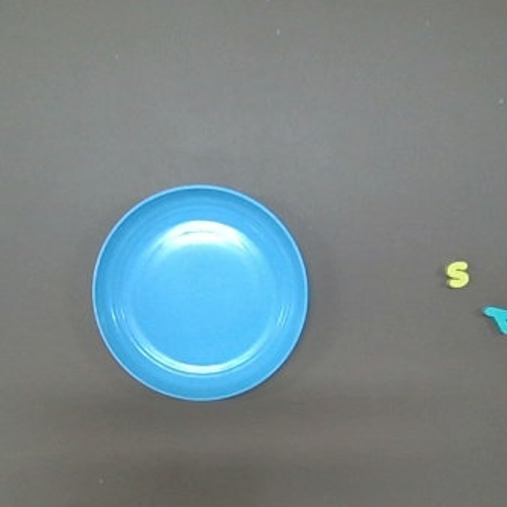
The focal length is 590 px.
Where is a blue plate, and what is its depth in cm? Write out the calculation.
Pixel: (199, 279)
Edge pixels: (160, 193), (240, 392)
Apparent size = sqrt((240 - 160)^2 + (392 - 193)^2) = 214 px
Physical size: about 19.8 cm
Depth = focal length * physical size / apparent size = 590 * 19.8 / 214 = 54.6 cm
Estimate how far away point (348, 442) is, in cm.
57.8
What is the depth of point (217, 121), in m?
0.546
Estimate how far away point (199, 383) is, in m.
0.556
